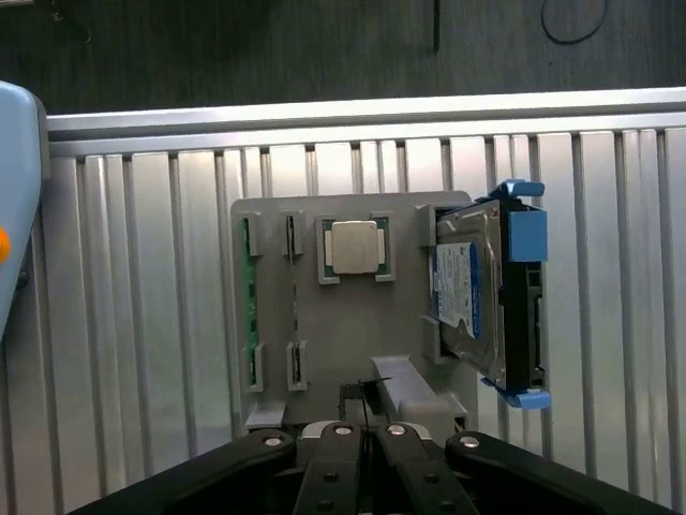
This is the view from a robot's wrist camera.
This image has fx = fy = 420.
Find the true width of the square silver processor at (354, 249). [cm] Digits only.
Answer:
4.3
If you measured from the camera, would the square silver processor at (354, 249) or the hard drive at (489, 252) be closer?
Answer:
hard drive
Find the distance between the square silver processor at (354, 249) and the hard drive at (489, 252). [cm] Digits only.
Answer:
13.9
